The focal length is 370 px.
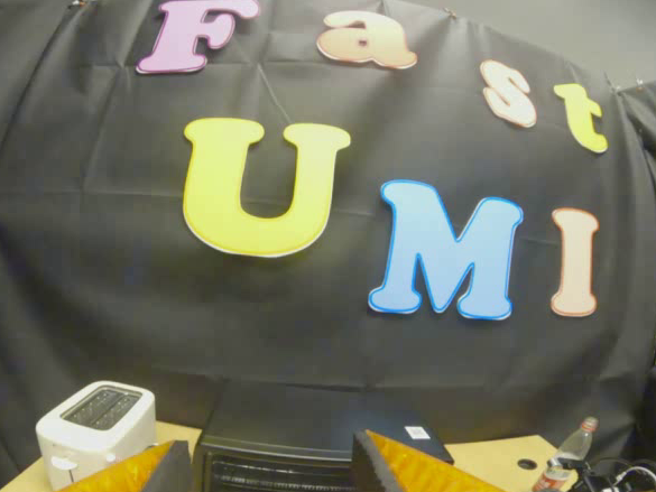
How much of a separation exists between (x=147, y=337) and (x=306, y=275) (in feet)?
1.195

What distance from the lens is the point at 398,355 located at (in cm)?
72.4

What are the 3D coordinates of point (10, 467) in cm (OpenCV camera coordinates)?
(-82.7, 67.3, 48.6)

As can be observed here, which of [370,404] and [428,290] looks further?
[428,290]

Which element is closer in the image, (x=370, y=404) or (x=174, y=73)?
(x=370, y=404)

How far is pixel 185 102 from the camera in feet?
2.351

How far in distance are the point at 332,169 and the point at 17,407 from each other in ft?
3.277

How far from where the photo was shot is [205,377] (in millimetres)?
663

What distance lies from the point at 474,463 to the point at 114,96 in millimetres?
1282

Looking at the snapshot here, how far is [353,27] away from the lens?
0.811m

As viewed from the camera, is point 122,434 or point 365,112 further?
point 365,112

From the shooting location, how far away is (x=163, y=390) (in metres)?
0.647

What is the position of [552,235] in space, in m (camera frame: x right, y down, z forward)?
(0.590, -0.047, 0.805)

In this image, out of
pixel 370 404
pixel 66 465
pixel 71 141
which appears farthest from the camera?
pixel 71 141

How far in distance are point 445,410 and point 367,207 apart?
55.3 cm

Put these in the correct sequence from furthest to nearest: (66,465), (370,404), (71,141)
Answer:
(71,141) > (370,404) > (66,465)

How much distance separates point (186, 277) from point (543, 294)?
83.9 cm

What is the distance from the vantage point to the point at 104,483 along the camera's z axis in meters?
0.078

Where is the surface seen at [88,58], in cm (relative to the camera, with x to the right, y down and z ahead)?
(-58.7, -59.8, 67.0)

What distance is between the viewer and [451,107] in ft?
2.638

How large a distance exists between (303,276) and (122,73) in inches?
28.34

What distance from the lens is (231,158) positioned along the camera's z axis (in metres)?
0.713

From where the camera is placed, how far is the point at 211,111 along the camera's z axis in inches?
28.59
